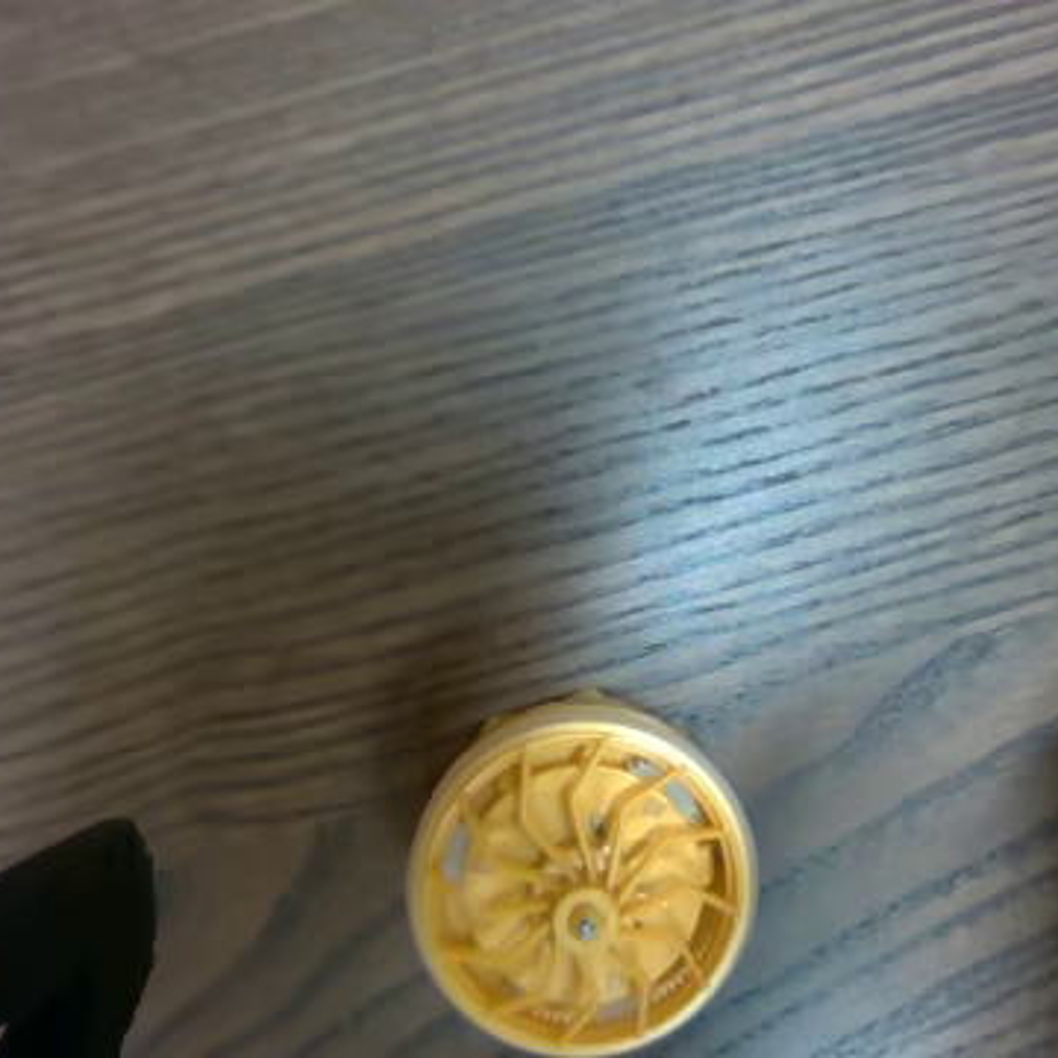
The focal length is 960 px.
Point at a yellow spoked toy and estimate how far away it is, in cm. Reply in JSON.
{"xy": [583, 856], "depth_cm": 14.1}
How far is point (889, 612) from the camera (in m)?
0.167
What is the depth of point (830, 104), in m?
0.165
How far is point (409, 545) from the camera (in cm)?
16.3
